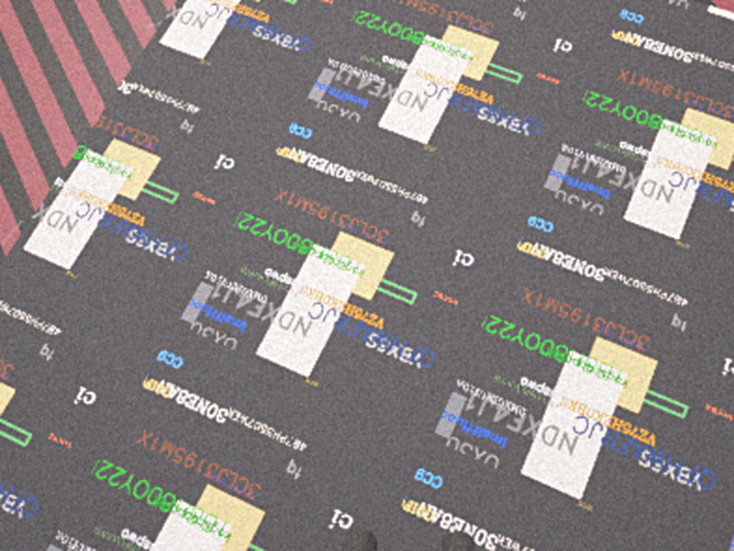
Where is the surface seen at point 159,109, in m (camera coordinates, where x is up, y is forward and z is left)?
(0.036, 0.163, 0.044)

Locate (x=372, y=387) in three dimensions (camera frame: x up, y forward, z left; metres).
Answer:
(-0.021, 0.136, -0.001)

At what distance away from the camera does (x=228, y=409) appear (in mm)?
137

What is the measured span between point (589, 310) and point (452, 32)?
0.070 metres

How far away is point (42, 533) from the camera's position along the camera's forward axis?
0.437ft

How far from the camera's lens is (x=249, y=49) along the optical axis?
6.54 inches

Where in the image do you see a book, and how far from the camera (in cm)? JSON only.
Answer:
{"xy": [376, 340], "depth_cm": 13.9}

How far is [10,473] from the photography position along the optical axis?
5.43 inches

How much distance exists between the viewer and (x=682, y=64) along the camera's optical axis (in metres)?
0.153

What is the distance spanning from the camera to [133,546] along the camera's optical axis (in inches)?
5.14

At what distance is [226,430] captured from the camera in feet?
0.447

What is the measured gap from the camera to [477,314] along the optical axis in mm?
139
